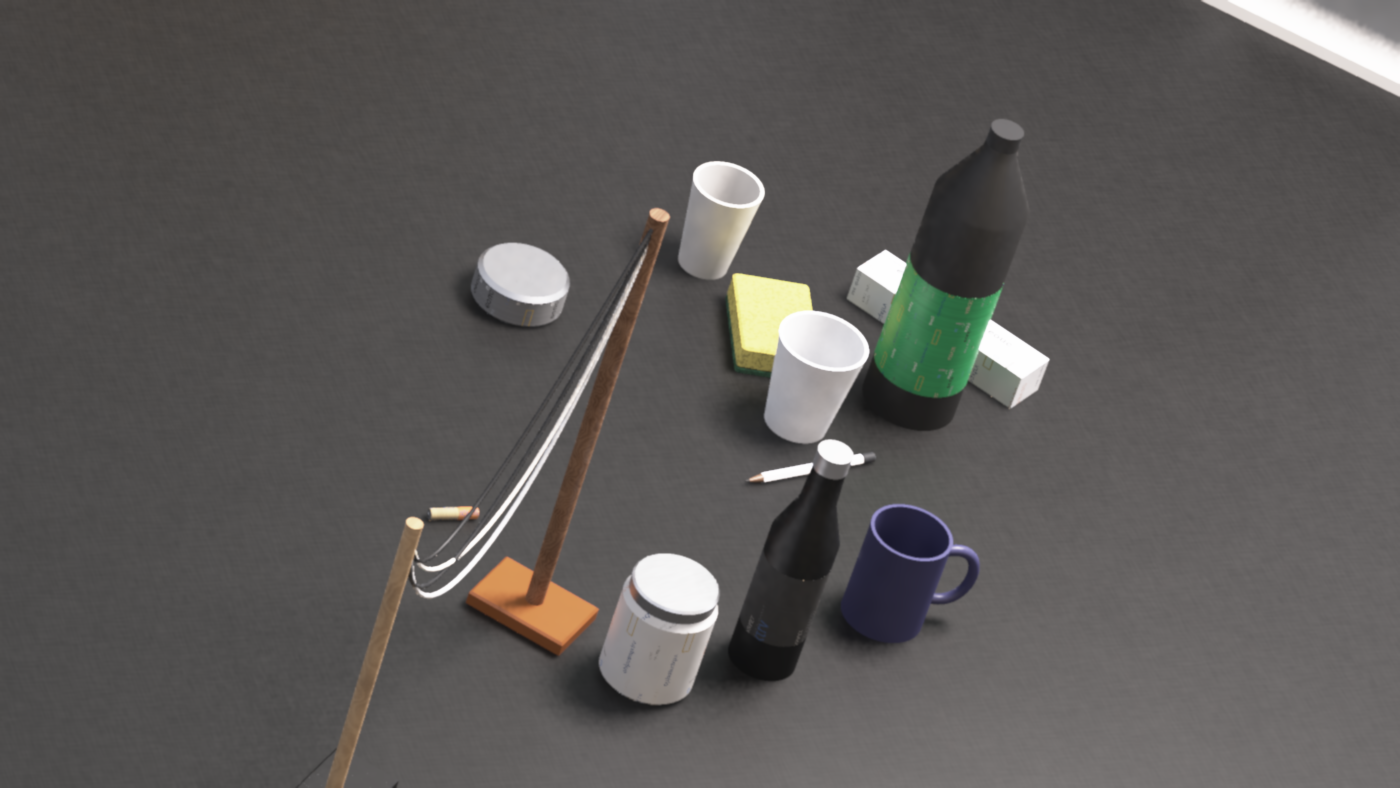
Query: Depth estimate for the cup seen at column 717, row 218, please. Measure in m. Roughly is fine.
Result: Around 5.3 metres.
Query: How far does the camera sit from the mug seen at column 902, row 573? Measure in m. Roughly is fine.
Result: Around 5.0 metres.
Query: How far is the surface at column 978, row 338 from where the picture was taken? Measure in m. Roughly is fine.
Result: Around 5.2 metres.
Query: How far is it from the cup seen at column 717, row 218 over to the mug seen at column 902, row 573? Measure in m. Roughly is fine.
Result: Around 0.5 metres.
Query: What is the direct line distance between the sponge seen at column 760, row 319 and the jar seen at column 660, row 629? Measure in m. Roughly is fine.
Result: Around 0.5 metres.
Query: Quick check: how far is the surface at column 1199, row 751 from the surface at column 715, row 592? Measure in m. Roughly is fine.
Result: Around 0.5 metres.
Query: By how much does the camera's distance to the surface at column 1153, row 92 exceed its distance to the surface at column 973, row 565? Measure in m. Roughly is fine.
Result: Around 0.8 metres.
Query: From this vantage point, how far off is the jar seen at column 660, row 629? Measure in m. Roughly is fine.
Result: Around 4.8 metres.
